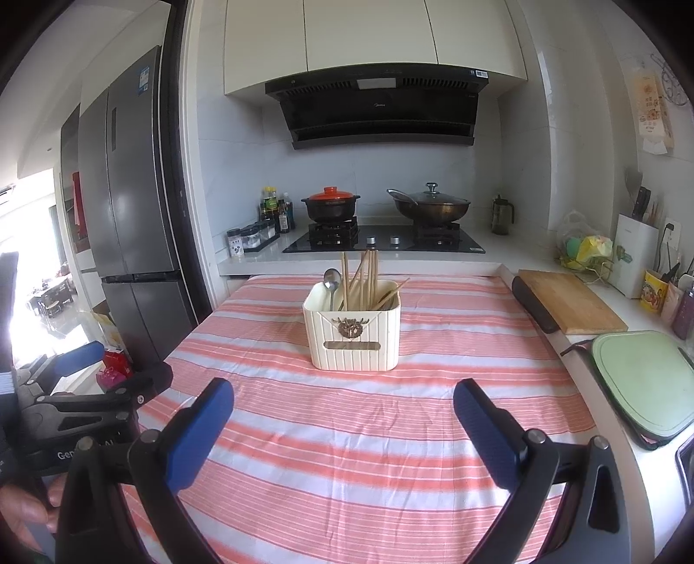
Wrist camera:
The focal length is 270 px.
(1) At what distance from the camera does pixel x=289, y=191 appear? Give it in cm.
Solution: 135.0cm.
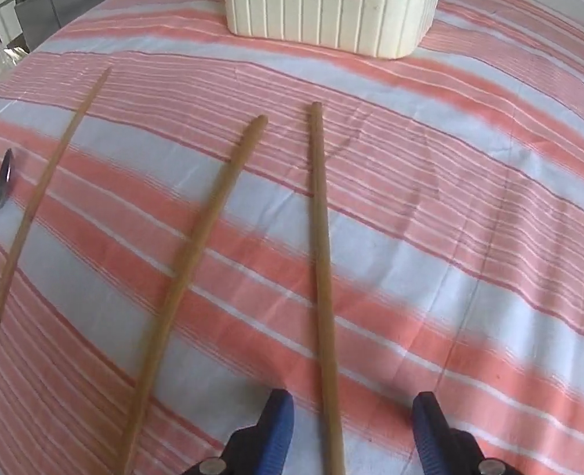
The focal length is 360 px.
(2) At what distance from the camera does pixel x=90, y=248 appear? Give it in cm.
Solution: 16.0cm.
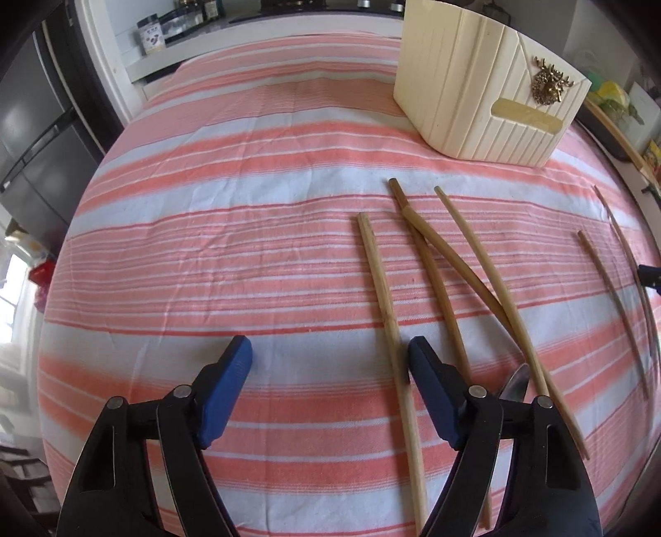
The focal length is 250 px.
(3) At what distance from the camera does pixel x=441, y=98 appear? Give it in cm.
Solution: 14.4cm.
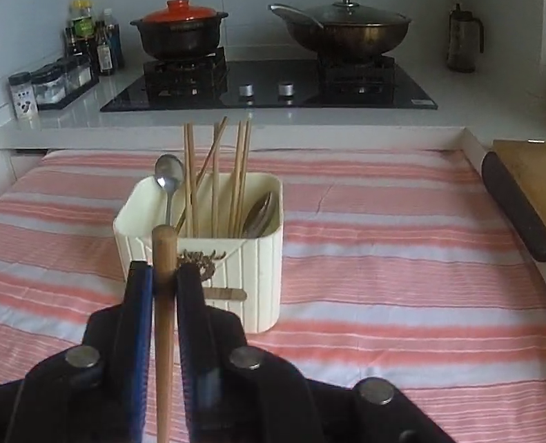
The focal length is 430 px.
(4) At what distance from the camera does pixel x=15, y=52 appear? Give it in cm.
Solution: 86.4cm.
